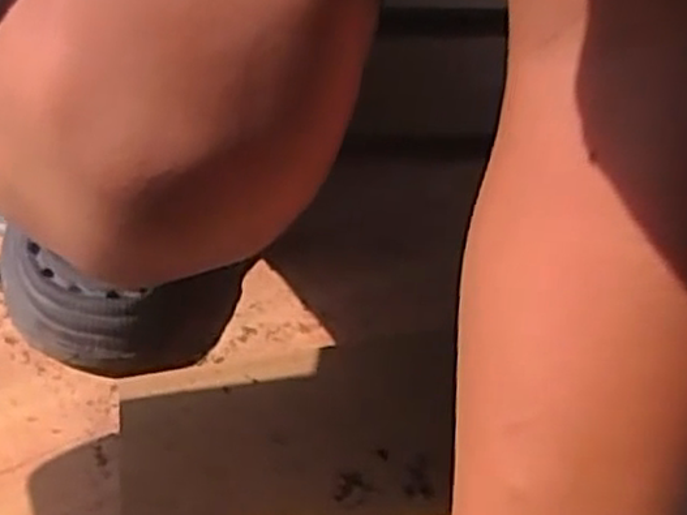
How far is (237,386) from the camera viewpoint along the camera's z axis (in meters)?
0.559

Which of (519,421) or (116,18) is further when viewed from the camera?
(519,421)

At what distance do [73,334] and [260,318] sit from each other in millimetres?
133

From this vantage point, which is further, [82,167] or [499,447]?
[499,447]

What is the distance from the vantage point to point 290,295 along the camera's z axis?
25.18 inches

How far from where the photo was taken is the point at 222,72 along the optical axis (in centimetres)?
22.1

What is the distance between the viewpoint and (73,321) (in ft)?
1.852

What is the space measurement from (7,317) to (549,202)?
0.463m

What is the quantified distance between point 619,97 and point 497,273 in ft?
0.191

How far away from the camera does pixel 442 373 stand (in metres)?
0.595

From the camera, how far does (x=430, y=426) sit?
1.864 ft

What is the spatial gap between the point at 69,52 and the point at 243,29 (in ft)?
0.147

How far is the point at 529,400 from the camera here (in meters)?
0.245

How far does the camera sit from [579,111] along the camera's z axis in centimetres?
23.6

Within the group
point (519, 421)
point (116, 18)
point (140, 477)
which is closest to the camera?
point (116, 18)

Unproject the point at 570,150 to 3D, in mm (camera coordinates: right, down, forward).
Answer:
(58, -28, 237)

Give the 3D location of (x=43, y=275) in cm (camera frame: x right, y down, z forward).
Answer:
(-19.9, 1.2, 57.1)

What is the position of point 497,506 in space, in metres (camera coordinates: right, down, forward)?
(0.042, 0.069, 0.251)

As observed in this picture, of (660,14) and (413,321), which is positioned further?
(413,321)

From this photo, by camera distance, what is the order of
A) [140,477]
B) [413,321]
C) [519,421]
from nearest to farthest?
[519,421]
[140,477]
[413,321]

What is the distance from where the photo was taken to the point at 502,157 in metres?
0.266

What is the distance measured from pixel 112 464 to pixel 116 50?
1.220 ft
